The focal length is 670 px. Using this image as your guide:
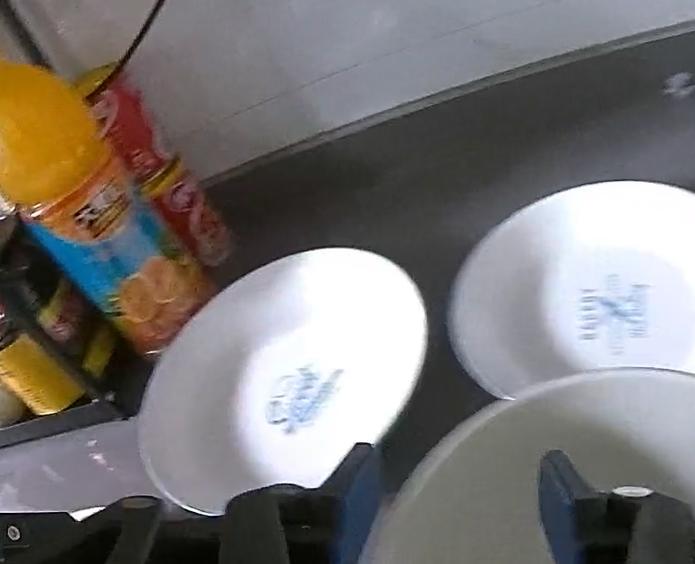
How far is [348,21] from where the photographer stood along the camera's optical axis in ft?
1.687

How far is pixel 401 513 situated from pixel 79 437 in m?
0.397

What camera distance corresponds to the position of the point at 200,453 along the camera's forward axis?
437 millimetres

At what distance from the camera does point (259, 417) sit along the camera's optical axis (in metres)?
0.445

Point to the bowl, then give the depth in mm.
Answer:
[484,531], 239 mm

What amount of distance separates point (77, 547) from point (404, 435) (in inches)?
12.68

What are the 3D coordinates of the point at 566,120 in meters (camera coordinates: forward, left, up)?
(0.538, -0.185, 0.141)

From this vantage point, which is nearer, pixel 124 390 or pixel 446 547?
pixel 446 547

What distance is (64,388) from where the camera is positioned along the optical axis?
503 mm

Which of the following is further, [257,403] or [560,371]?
[257,403]

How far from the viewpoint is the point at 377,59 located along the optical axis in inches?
21.11

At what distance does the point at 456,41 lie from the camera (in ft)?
1.705

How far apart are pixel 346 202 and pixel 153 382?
23.4 cm

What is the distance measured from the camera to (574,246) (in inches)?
16.33

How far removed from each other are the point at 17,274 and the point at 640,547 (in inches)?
19.39

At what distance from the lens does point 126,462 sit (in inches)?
18.89

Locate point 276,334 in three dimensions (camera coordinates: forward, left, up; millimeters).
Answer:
(489, 53, -38)

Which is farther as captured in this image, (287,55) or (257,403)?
(287,55)
